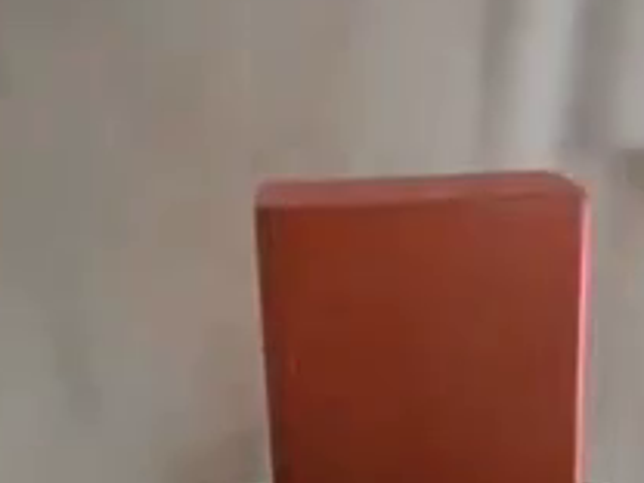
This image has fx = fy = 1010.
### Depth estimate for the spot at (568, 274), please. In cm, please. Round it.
The camera is 9 centimetres from the spot at (568, 274).

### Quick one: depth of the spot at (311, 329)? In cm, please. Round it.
The depth is 9 centimetres.

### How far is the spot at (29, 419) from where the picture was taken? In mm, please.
It's roughly 134 millimetres from the lens.

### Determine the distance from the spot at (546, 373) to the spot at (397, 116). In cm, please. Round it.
The distance is about 6 centimetres.

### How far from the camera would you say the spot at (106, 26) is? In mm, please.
Roughly 122 millimetres from the viewpoint.

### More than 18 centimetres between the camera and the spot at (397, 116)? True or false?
False

